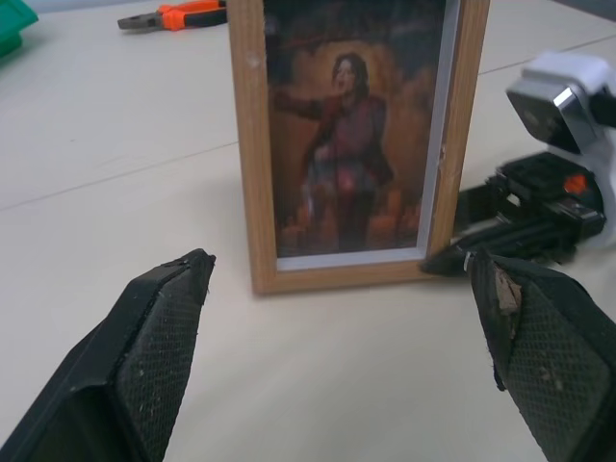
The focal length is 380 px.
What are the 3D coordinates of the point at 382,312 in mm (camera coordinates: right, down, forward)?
(41, 44, 208)

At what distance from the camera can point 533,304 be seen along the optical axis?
0.073m

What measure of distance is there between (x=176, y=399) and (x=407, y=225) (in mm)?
170

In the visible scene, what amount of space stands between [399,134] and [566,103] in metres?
0.084

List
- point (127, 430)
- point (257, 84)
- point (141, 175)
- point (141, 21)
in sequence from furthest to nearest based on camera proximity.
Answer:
point (141, 21) > point (141, 175) > point (257, 84) > point (127, 430)

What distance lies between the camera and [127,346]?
0.061 metres

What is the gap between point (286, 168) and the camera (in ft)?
0.634

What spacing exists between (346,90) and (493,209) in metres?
0.135

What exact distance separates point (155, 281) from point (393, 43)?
0.156 meters

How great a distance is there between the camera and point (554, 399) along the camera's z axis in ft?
0.222

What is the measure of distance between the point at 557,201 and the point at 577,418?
185 millimetres

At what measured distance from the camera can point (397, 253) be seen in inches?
8.81

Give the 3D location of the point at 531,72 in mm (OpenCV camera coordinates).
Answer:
(124, -89, 207)

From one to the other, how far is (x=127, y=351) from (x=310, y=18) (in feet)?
0.511

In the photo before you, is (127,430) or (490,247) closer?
(127,430)

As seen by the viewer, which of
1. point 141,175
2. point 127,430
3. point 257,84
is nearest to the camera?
point 127,430

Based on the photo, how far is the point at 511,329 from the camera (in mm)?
81

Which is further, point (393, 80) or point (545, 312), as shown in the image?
point (393, 80)

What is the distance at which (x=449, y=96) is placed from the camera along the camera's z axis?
18.7 cm

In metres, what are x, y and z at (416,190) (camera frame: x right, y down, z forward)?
(0.060, -0.024, 0.211)

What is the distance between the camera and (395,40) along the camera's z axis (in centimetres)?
17.4

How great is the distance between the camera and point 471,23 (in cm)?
17.1

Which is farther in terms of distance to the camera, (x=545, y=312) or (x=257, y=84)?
(x=257, y=84)
